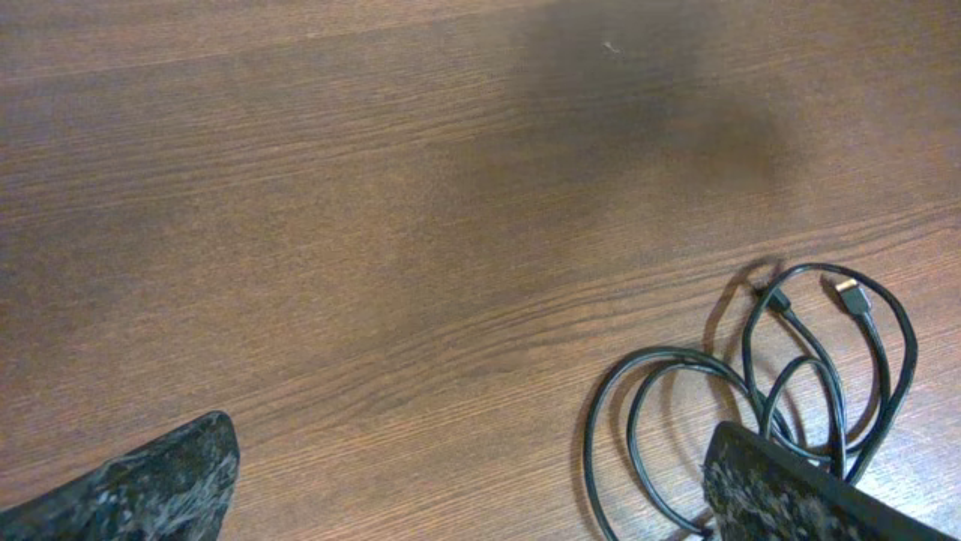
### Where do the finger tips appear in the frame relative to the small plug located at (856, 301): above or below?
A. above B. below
B.

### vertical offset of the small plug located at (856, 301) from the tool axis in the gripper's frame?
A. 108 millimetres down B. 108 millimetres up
A.

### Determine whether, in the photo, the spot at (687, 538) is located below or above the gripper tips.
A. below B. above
A.

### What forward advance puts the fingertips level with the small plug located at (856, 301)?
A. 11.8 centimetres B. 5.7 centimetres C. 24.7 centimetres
C.

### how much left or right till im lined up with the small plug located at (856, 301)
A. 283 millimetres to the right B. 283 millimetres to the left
A.

